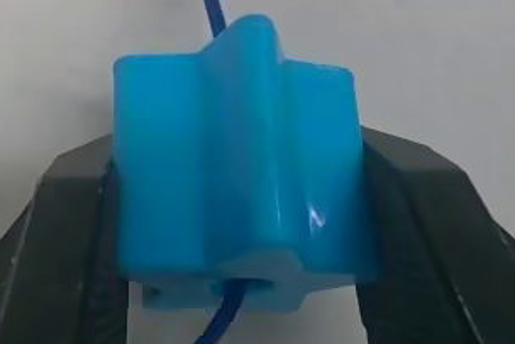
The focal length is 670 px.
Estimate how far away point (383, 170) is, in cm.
7.8
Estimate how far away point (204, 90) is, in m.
0.088
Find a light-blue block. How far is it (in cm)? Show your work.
Position in the image: (238, 143)
Endpoints: (118, 170), (361, 158)
Span in the image = √((361 − 118)² + (170 − 158)²) = 243 px
Physical span ≈ 3.0 cm
Distance = focal length × physical span / span in the image = 670 × 3.0 / 243 = 8.3 cm
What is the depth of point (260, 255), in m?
0.073
